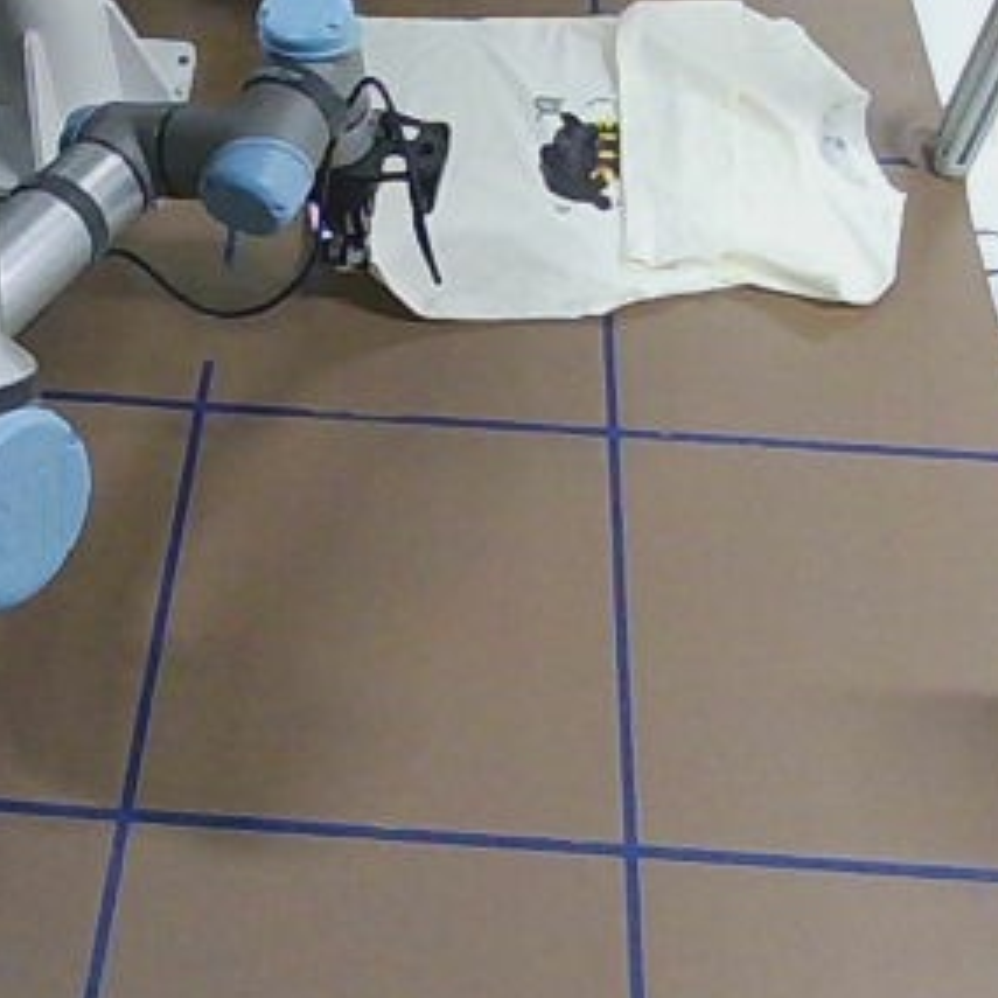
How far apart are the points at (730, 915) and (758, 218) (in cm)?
74.5
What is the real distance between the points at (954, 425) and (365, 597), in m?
0.60
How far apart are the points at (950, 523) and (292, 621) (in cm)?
60.5
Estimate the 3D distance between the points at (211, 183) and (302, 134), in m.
0.08
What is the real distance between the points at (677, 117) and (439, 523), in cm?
61.8
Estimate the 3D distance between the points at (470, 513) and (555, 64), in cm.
64.9
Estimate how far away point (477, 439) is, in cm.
123.3
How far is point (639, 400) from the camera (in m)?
1.26
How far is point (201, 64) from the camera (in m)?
1.53
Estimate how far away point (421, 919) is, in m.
0.98
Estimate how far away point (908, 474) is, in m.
1.21
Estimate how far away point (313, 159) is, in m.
0.97
